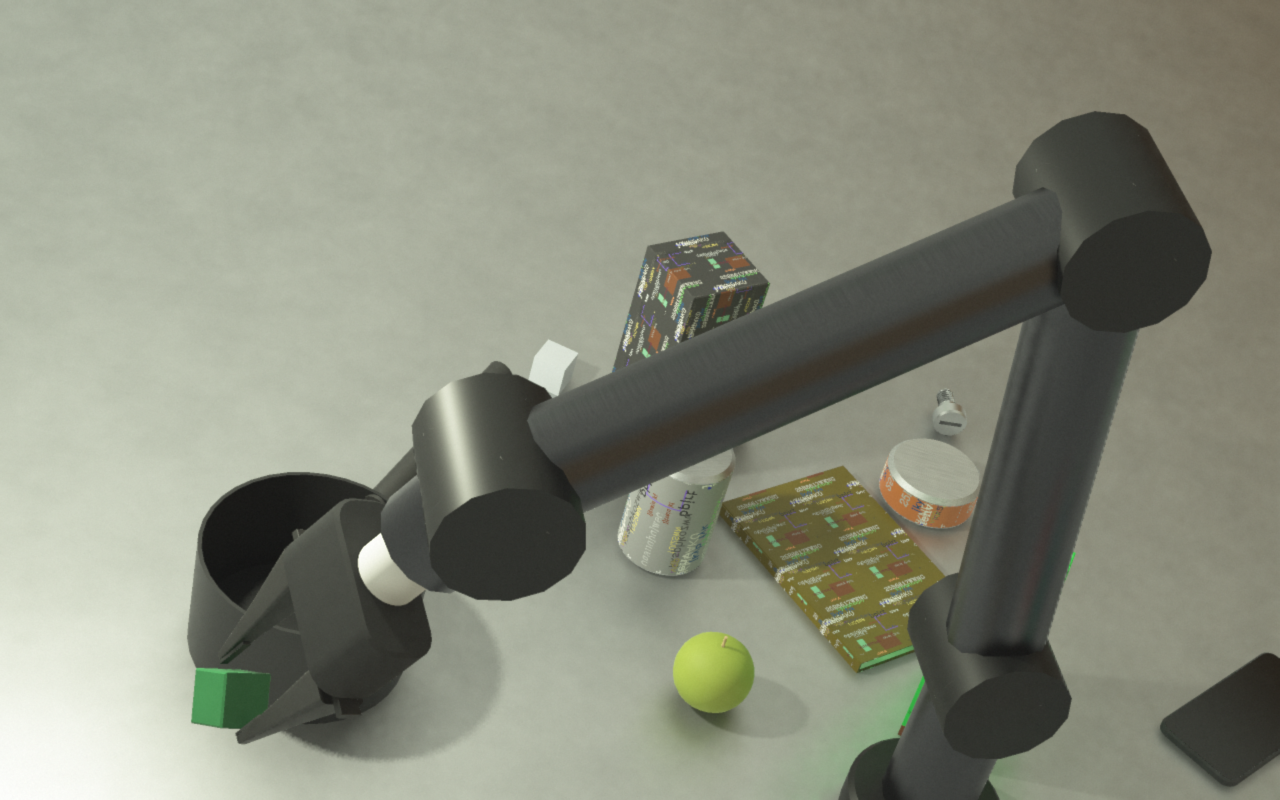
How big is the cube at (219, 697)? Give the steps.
True span ~ 4.9 cm
Opposite edges: (193, 695), (267, 702)
Span in pixels = sqrt((267 - 193)**2 + (702 - 695)**2) = 74 px
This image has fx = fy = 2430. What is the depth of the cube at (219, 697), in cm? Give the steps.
Distance from the camera = focal length * true span / span in pixels = 2430 * 4.9 / 74 = 160.9 cm
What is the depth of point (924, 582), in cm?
202.1
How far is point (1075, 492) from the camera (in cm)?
156.2
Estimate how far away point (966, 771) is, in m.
1.74
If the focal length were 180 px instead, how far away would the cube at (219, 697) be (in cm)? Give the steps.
Distance from the camera = focal length * true span / span in pixels = 180 * 4.9 / 74 = 11.9 cm
